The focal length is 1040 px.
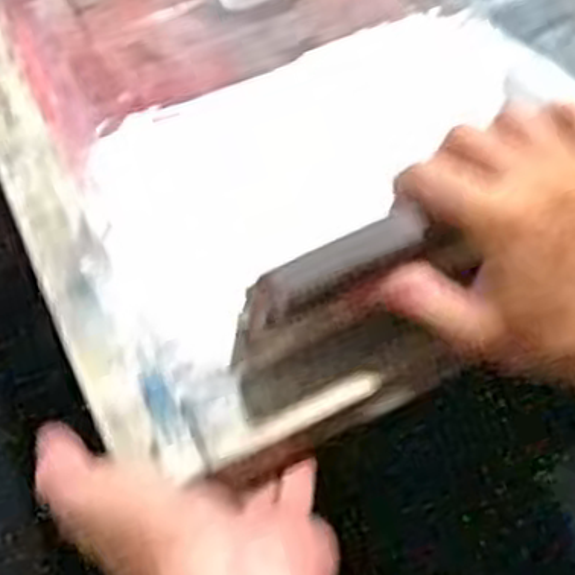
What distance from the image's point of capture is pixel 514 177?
436 mm

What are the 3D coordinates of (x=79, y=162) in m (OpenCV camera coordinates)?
(-0.118, -0.073, 0.607)

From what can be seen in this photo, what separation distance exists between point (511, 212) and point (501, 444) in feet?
0.688

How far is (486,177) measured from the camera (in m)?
0.439

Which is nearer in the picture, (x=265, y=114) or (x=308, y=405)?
(x=308, y=405)

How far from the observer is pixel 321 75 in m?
0.640

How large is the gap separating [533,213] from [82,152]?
289 mm

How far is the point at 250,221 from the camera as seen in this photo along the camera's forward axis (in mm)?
592

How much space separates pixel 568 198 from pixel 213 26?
31.7cm

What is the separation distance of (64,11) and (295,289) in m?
0.327

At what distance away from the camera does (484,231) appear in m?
0.436

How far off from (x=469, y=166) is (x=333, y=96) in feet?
0.681

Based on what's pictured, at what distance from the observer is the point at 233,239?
585 mm

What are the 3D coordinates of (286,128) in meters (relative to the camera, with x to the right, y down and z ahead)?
(0.000, -0.096, 0.624)

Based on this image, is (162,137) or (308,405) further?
(162,137)

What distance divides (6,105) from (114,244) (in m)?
0.104

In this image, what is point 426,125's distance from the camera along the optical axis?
61.7 centimetres

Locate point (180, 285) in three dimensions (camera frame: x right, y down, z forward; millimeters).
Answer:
(-56, -3, 563)

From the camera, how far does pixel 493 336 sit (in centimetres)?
44.8

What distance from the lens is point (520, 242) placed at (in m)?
0.431
